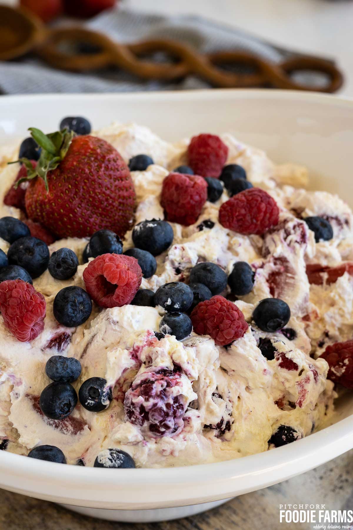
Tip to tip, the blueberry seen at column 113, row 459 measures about 13 millimeters.
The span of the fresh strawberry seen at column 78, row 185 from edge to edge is 45 millimeters.
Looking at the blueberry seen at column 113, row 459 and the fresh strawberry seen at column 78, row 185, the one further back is the fresh strawberry.
